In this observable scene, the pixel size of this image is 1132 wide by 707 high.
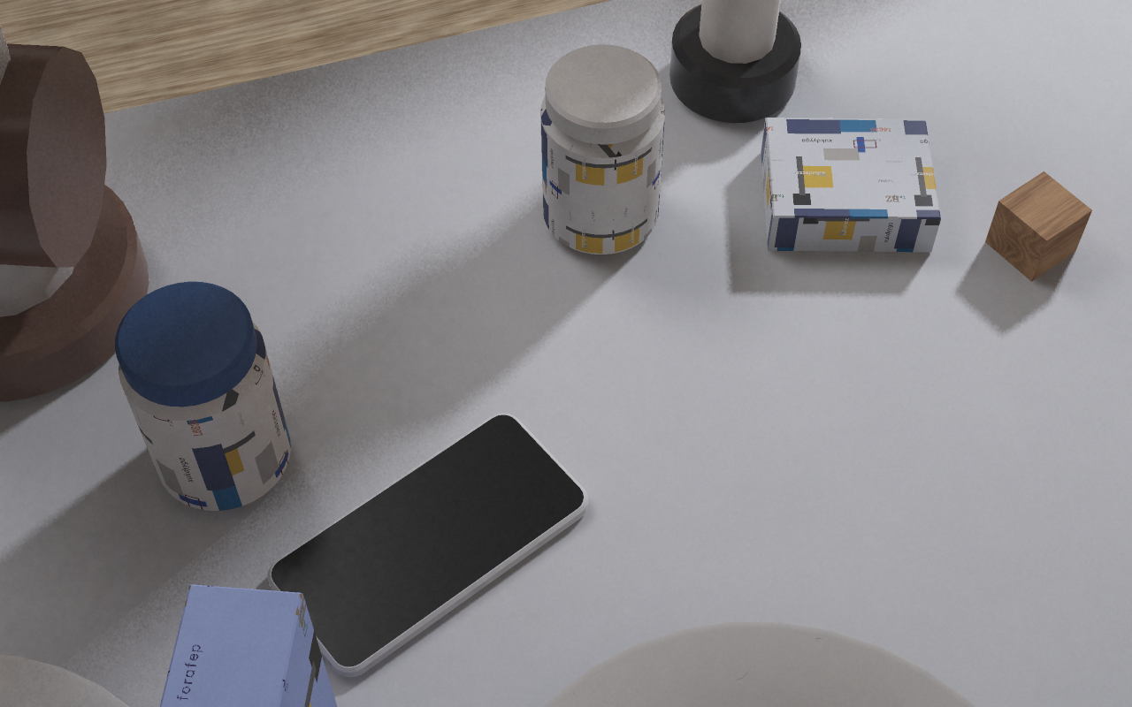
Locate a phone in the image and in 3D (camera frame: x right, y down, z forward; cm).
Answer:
[429,542], at (-6.3, 8.7, 73.7)

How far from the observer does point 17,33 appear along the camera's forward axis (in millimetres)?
2019

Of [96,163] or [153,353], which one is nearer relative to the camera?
[153,353]

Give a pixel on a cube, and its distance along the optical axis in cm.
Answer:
[1037, 225], 81.1 cm

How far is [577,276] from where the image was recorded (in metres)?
0.836

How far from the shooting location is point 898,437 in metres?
0.778

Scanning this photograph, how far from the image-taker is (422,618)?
2.345ft

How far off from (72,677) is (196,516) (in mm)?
99

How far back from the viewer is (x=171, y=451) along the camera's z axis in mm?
710

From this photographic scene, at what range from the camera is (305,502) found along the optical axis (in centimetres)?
75.9

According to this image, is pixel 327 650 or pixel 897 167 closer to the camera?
pixel 327 650

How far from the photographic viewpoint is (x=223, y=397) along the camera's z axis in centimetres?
68.8

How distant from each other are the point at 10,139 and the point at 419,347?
224 mm

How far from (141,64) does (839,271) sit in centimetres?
136.7

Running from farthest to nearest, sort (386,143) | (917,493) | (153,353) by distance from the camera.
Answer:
(386,143) → (917,493) → (153,353)

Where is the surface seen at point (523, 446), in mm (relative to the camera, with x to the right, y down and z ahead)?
(-20, 45, 766)

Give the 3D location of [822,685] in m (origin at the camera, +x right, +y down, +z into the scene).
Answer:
(0.110, 0.142, 0.687)

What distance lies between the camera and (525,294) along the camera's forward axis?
2.721 feet

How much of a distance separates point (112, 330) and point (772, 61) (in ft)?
1.239
